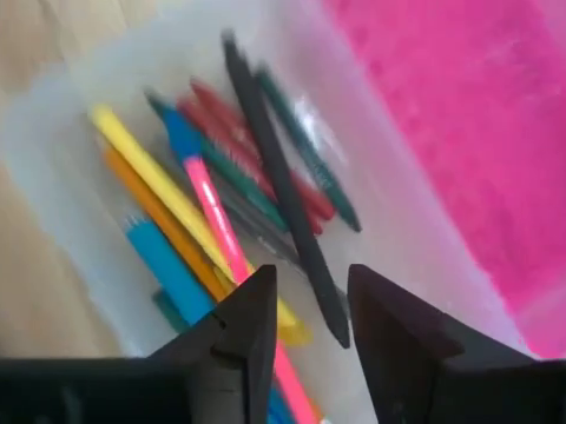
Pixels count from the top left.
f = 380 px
**Question:** please estimate depth for the surface at (x=355, y=31)
A. 29 cm
B. 19 cm
**Answer:** B

**Question:** please estimate depth for the surface at (x=497, y=136)
A. 93 cm
B. 43 cm
C. 20 cm
**Answer:** C

**Question:** please estimate depth for the surface at (x=526, y=22)
A. 20 cm
B. 30 cm
**Answer:** A

